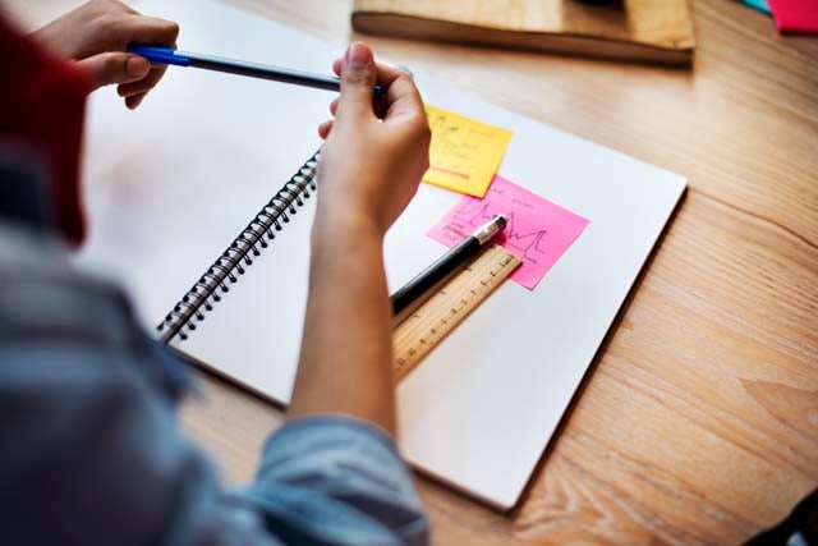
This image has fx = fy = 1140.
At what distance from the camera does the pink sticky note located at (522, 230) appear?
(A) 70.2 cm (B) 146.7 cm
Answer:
A
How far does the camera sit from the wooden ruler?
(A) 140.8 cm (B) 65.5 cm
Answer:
B
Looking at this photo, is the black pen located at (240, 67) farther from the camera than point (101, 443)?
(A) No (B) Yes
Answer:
B
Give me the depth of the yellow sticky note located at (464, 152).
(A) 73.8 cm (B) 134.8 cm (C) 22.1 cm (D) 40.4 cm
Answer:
A
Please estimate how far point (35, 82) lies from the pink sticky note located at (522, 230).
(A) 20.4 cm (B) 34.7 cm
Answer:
B
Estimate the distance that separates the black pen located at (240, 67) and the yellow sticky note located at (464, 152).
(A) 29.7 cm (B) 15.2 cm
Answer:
B
